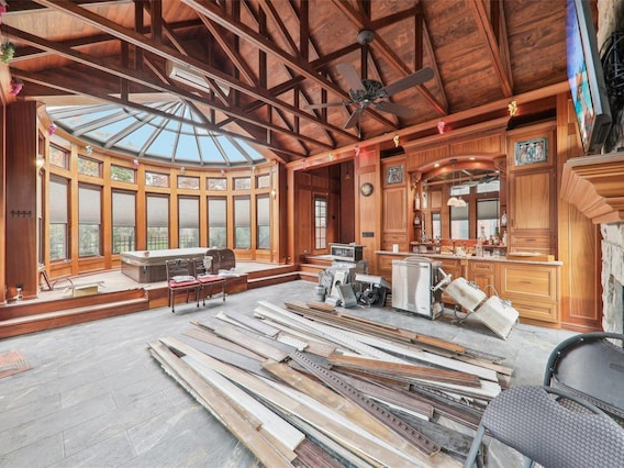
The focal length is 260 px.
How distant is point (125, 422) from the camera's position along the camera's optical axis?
2021 millimetres

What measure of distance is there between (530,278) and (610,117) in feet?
11.3

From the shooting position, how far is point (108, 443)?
1.82 meters

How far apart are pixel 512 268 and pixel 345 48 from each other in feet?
15.5

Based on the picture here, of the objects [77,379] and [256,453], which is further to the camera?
[77,379]

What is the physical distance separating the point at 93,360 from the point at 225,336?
1.46 metres

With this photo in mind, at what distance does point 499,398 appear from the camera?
94 cm

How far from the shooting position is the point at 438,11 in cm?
408

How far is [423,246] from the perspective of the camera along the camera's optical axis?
5.91 m

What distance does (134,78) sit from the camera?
397 centimetres

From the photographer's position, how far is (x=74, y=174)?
20.9 ft

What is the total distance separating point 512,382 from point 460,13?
5121 millimetres

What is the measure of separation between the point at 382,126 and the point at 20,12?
6.08m

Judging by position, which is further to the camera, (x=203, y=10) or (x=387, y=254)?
(x=387, y=254)

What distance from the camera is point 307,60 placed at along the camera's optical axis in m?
3.81

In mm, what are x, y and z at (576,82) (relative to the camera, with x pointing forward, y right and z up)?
(2138, 2193, 1254)

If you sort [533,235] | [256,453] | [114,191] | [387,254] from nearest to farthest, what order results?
[256,453], [533,235], [387,254], [114,191]

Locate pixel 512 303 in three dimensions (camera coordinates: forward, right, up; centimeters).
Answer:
(432, 337, -117)

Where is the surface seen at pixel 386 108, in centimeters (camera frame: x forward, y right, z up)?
(406, 117, 199)

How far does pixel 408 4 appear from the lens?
414 centimetres

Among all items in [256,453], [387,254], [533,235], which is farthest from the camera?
[387,254]

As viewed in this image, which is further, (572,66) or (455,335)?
(455,335)

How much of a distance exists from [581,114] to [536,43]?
272 centimetres
